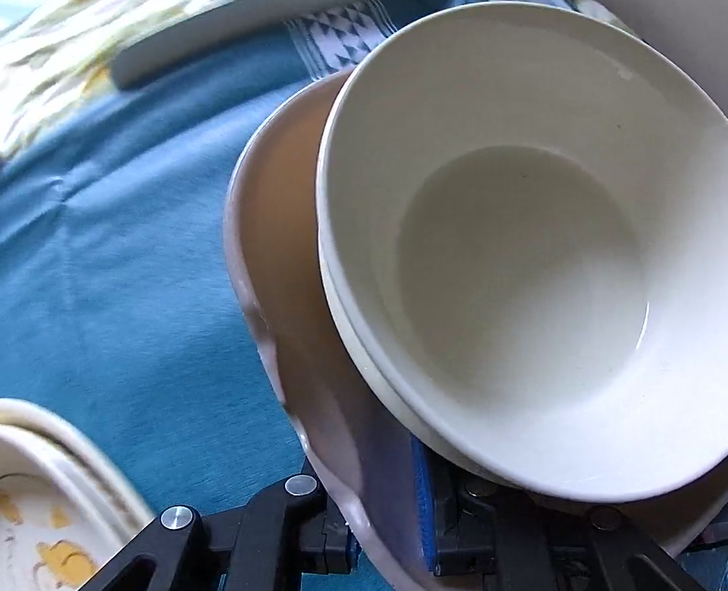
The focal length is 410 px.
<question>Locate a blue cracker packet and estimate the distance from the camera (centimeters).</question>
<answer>I don't see any blue cracker packet in this image.</answer>
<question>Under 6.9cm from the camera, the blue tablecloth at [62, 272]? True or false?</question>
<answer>false</answer>
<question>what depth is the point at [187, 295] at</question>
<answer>16.6cm</answer>
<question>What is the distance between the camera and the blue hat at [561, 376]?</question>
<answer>I don't see a blue hat.</answer>
